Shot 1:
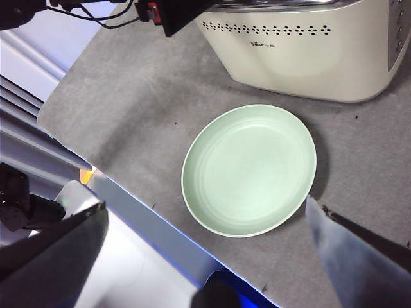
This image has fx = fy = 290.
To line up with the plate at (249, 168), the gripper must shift right.
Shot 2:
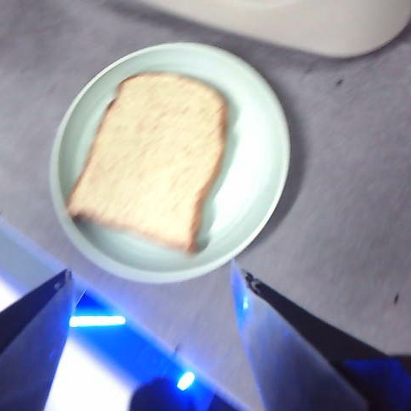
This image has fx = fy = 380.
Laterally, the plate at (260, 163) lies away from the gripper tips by 8 centimetres to the right.
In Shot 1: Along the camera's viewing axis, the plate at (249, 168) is 42 centimetres out.
